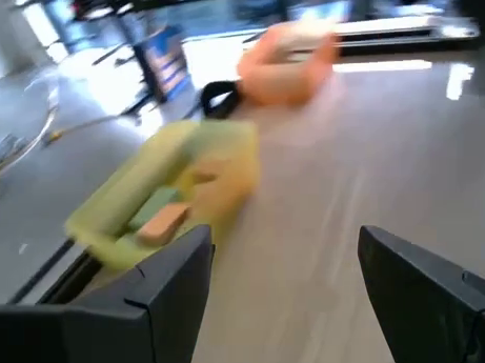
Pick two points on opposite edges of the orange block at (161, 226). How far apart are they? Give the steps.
Real size ≈ 6.1 cm
Opposite edges: (145, 243), (185, 203)
Size in the image = √((185 − 145)² + (243 − 203)²) = 57 px
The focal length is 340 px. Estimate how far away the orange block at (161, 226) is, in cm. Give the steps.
Distance = focal length × real size ÷ size in the image = 340 × 6.1 ÷ 57 = 36.4 cm
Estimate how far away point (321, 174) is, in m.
0.386
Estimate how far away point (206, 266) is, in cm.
9.6
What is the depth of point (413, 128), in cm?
40.6
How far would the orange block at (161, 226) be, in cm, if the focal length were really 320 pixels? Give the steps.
Distance = focal length × real size ÷ size in the image = 320 × 6.1 ÷ 57 = 34.2 cm
